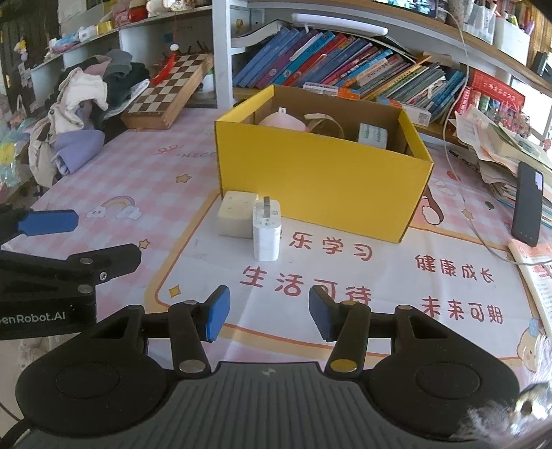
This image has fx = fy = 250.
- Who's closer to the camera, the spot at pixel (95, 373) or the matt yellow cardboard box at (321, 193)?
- the spot at pixel (95, 373)
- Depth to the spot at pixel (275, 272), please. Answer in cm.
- about 26.6 cm
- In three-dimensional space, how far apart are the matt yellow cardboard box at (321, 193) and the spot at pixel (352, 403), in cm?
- about 25.5 cm
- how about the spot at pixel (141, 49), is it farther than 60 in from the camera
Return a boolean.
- false
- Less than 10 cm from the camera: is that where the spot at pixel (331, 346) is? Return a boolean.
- false
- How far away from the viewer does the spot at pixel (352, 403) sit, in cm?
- about 4.3 cm
